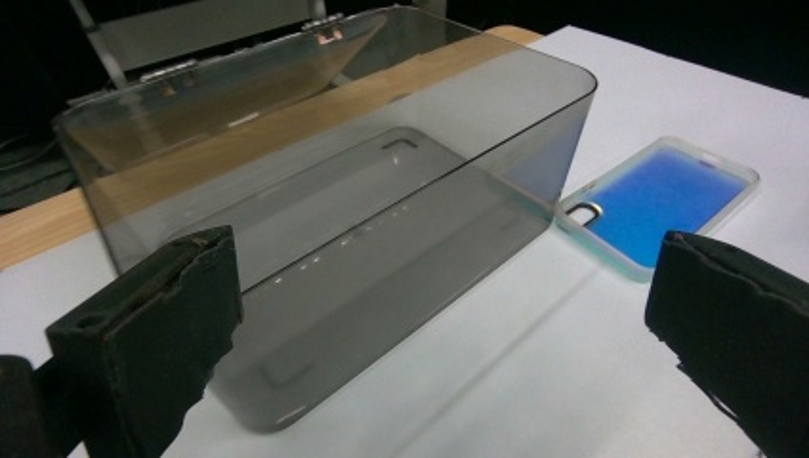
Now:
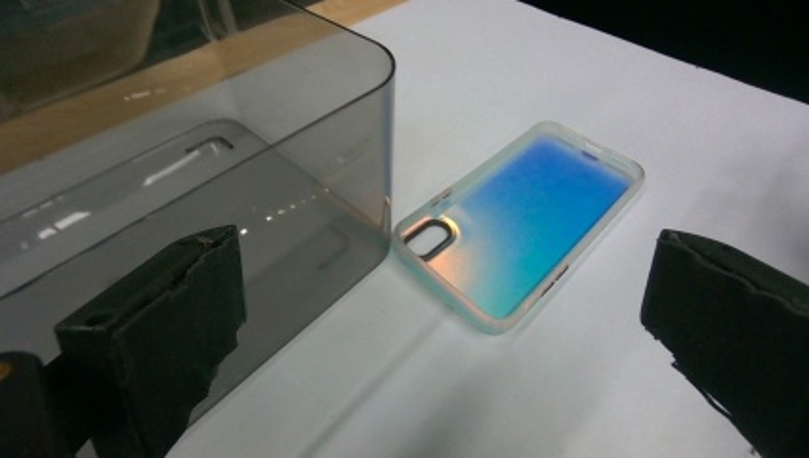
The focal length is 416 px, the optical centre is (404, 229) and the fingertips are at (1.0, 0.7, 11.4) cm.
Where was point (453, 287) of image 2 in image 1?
[608, 246]
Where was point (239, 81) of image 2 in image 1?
[417, 97]
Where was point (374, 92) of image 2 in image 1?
[576, 103]
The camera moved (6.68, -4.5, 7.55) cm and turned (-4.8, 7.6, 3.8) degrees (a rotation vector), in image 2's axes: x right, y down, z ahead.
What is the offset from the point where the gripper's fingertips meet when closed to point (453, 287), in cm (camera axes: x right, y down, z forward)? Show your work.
Match in image 1: (608, 246)
Lens distortion: small
With the camera's turn undone = (608, 246) rotated by (4.8, -7.6, -3.8) degrees = (543, 200)
Shift in x = 543 - 453 = 90 px
Pixels from centre = 543 - 404 = 139 px
Depth = (focal length * move right - pixels from centre * move ahead) / shift = (416 * 6.68 - 139 * 7.55) / 90 = (2778.88 - 1049.45) / 90 = 1729.43 / 90 = 19.2 cm
Right of the camera = (x - centre x) * depth / focal length = (453 - 404) * 19.2 / 416 = 2.3 cm
Down from the camera = (y - centre y) * depth / focal length = (287 - 229) * 19.2 / 416 = 2.7 cm
Offset = (right, down, depth) - fingertips = (2.3, 2.7, 19.2) - (1.0, 0.7, 11.4) = (1.3, 2.0, 7.8) cm
Is that point where the fingertips would close? no
